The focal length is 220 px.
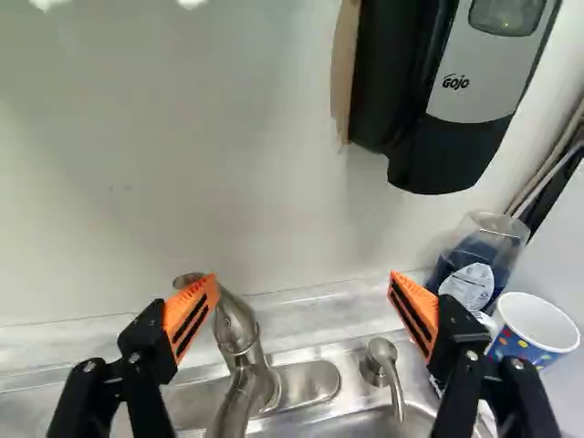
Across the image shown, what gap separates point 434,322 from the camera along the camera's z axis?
0.393 ft

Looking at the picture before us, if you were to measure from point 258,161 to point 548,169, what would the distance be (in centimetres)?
40.7

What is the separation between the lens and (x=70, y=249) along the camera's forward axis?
25.4 cm

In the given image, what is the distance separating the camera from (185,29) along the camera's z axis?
0.172m

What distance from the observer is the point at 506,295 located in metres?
0.301

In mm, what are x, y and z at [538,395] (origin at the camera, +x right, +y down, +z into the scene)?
(97, 69, 83)

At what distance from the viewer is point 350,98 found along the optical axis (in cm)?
22.5

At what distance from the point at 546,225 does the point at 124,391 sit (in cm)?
46.4

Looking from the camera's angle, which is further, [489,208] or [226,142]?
[489,208]

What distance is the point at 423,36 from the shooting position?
0.136m

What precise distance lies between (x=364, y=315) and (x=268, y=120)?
0.364m

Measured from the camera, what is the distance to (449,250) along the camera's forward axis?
330 mm

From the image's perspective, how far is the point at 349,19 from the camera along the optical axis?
0.187m

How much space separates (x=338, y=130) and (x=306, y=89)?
5.5cm

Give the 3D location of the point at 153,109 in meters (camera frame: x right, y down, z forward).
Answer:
(-0.135, -0.108, 0.198)

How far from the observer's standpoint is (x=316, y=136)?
0.240m

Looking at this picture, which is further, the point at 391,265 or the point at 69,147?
the point at 391,265

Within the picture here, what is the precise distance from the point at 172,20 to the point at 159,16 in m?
0.010

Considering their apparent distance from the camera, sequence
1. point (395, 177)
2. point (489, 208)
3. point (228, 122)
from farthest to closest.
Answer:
point (489, 208) → point (228, 122) → point (395, 177)

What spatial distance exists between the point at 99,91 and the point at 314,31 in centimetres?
19.3

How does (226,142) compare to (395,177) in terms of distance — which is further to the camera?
(226,142)

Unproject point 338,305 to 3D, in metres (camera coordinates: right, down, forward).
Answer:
(0.066, 0.137, 0.383)

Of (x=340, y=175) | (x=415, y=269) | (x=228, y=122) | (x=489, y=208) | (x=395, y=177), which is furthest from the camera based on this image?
(x=415, y=269)
